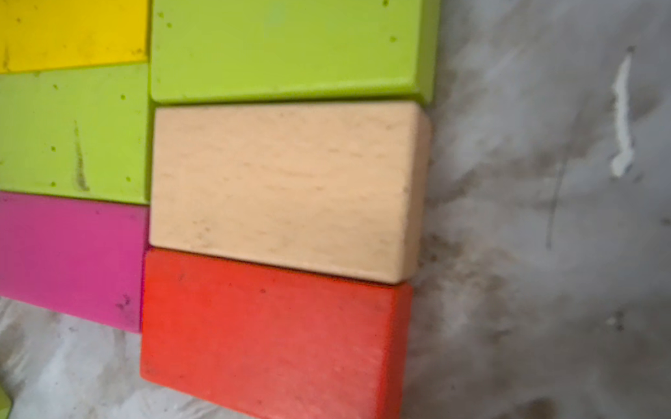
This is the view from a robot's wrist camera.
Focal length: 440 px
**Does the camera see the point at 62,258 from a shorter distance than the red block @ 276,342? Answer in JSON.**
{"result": false}

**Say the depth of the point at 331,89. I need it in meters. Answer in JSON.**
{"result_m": 0.083}

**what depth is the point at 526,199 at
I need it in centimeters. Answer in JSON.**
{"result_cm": 8.2}

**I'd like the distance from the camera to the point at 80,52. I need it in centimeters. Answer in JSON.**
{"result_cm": 10.8}

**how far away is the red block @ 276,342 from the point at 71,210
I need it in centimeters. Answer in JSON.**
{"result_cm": 6.5}

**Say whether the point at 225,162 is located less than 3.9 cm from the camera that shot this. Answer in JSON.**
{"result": false}

